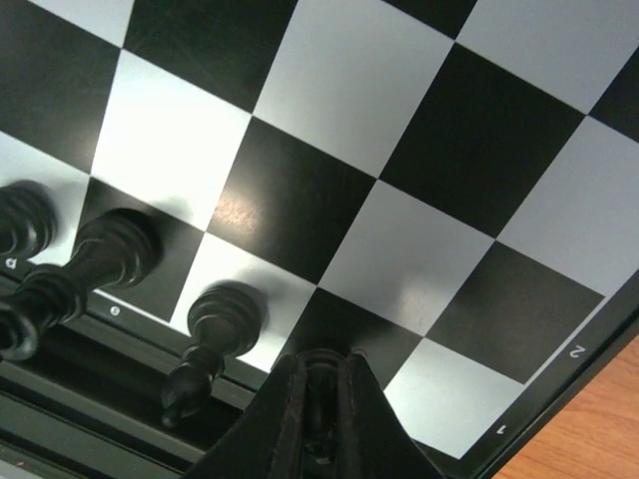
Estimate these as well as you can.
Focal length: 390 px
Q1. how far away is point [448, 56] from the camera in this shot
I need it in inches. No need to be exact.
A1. approximately 3 in

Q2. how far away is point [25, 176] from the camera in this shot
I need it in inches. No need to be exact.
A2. approximately 4 in

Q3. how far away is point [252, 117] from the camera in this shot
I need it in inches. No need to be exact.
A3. approximately 3 in

